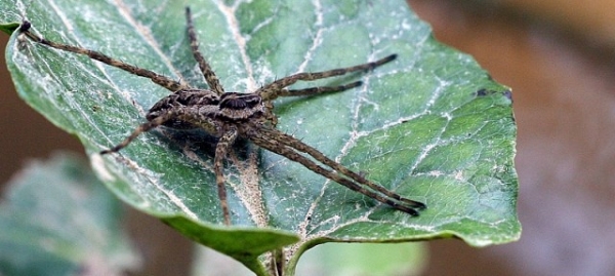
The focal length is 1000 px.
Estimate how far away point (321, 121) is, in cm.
13.4
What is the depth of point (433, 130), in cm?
12.9
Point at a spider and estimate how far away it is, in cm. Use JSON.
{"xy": [243, 118], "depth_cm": 13.4}
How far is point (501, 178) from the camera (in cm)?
11.8
